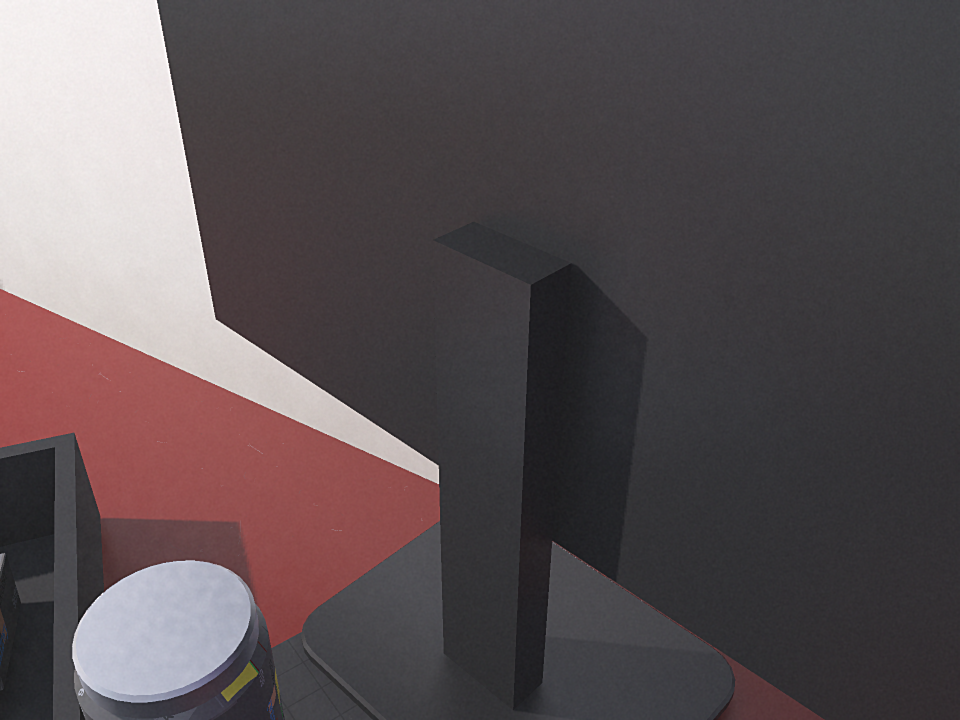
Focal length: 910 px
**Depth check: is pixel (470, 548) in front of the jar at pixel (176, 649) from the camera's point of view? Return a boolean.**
False

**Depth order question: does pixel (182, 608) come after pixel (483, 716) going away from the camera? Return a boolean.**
False

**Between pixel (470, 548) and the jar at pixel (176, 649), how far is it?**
approx 14.8 cm

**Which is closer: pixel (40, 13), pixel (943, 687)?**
Pixel (943, 687) is nearer.

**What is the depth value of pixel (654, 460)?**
It's about 38.5 cm away.

